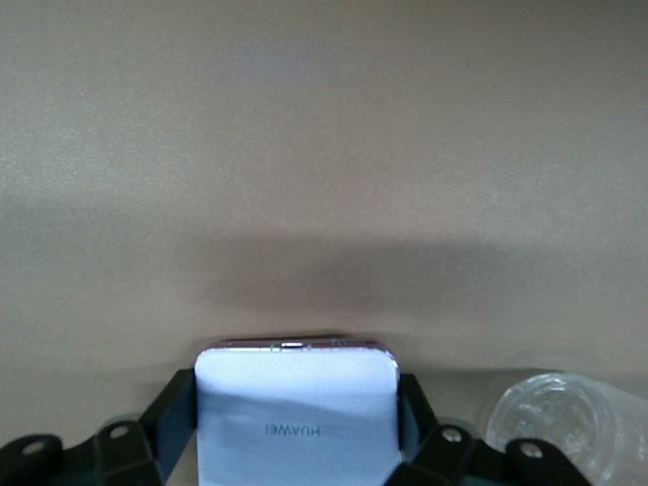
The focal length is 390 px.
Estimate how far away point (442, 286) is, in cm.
16.7
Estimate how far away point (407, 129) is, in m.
0.160
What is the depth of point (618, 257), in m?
0.176
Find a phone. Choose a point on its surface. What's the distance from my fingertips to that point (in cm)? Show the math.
Where the fingertips would meet: pixel (300, 387), depth ≈ 16.4 cm
Phone: pixel (298, 412), depth ≈ 13.8 cm
Forward = object depth − fingertip depth = 13.8 − 16.4 = -2.6 cm
Right of the fingertips ≈ 0.1 cm
Down from the fingertips ≈ 0.0 cm
Straight-line distance = √(forward² + right² + down²) = √((-2.6)² + 0.1² + 0.0²) = 2.6 cm
